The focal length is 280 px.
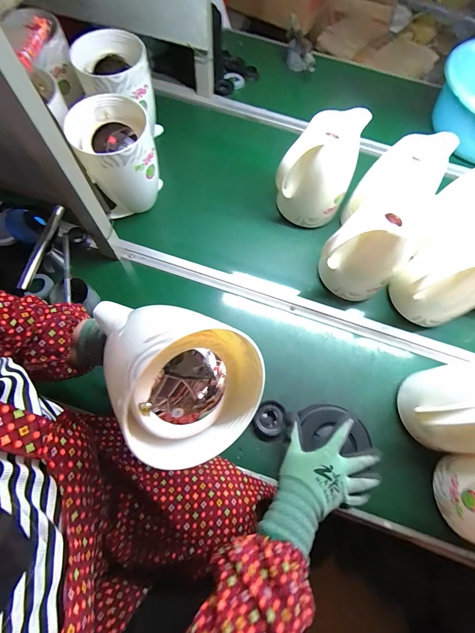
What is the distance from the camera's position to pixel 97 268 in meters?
0.658

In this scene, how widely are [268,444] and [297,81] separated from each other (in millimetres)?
1044

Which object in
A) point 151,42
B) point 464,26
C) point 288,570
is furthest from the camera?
point 464,26

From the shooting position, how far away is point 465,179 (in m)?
0.581

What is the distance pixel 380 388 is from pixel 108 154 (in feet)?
2.257

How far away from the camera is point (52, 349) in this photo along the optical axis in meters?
0.377

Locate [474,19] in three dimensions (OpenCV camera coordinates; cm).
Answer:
(145.9, -182.9, 183.0)

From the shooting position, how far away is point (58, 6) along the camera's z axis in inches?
24.25

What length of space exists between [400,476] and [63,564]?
557 mm

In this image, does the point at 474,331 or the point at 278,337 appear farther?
the point at 474,331

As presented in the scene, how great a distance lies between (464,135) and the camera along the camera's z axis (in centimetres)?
78.5

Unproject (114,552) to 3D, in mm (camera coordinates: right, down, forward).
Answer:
(-170, 326, 374)

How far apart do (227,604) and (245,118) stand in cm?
102.3

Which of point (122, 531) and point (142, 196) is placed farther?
point (142, 196)

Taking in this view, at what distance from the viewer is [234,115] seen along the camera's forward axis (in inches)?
32.75

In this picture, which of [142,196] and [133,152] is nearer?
[133,152]

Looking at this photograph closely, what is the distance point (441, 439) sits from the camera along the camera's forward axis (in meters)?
0.491

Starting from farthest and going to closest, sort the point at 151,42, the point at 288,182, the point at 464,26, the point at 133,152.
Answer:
the point at 464,26, the point at 151,42, the point at 288,182, the point at 133,152

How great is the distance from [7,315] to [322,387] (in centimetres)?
55.0

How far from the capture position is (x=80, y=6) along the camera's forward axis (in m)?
0.603

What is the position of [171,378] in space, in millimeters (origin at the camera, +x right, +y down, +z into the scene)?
(-74, 70, 313)

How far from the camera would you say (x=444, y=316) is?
0.607 m

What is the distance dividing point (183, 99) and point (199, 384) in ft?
2.835
